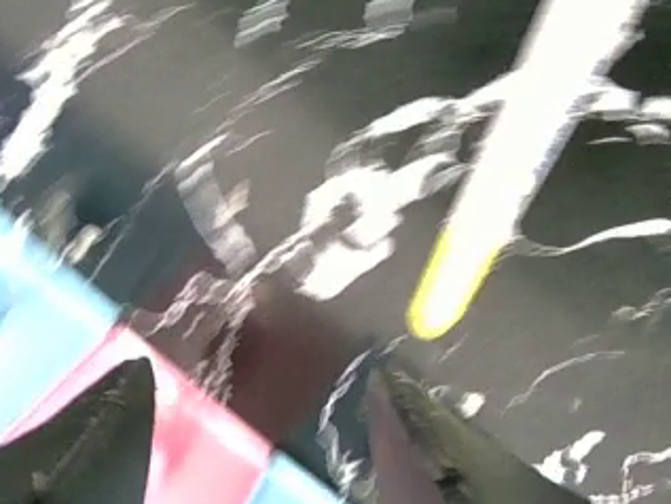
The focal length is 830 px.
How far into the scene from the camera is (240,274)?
0.256 metres

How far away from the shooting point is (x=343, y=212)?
0.756ft

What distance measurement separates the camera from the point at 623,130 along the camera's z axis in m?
0.191

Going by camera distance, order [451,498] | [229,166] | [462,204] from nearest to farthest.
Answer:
[451,498] → [462,204] → [229,166]

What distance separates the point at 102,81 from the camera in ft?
0.787

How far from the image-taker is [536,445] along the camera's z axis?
0.800ft

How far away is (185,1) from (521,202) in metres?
0.101

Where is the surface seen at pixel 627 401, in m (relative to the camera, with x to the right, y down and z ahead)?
(0.078, 0.040, 0.225)

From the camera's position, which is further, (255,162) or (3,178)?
(3,178)

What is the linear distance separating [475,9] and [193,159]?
9.3 cm

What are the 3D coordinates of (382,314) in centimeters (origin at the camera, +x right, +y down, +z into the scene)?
(1.3, 1.8, 24.3)

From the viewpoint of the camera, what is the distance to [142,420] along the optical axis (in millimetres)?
136

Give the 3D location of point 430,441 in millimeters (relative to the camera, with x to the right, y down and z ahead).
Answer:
(12, 24, 106)

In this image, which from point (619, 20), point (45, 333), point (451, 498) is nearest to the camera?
point (451, 498)

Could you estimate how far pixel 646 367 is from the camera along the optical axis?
21.8 centimetres

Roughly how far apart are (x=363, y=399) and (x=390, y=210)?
0.069m

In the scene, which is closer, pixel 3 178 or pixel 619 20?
pixel 619 20

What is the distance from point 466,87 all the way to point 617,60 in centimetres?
3.4

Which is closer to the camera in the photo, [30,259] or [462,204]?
[462,204]

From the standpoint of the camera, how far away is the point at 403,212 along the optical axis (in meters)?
0.223

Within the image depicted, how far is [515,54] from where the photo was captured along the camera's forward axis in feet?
0.629

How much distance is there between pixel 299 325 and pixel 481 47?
104 millimetres

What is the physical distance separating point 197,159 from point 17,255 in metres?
0.085
